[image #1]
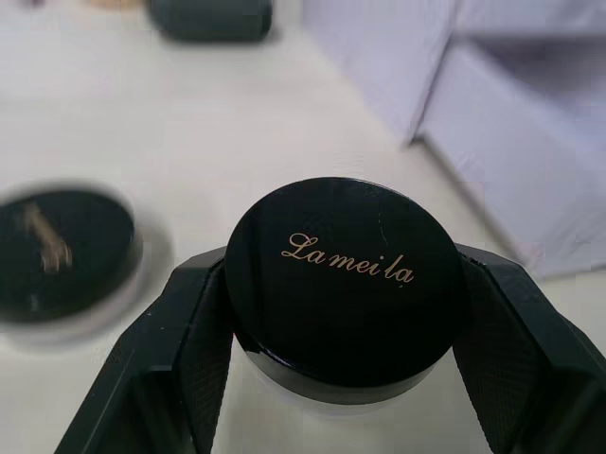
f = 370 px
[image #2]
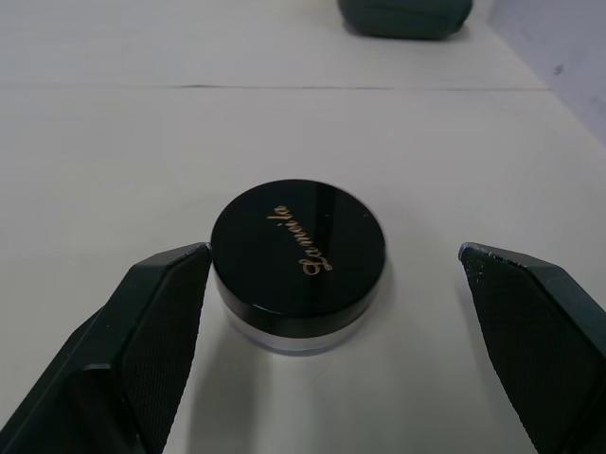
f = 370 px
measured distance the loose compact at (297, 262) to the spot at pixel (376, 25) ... 249 mm
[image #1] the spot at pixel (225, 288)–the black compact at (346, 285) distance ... 26 mm
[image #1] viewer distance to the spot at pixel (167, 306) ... 65 mm
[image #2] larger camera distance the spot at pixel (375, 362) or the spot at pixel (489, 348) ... the spot at pixel (375, 362)
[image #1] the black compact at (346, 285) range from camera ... 75 mm
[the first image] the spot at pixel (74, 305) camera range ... 109 mm
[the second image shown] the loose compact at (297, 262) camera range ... 93 mm
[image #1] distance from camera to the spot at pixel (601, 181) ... 124 mm
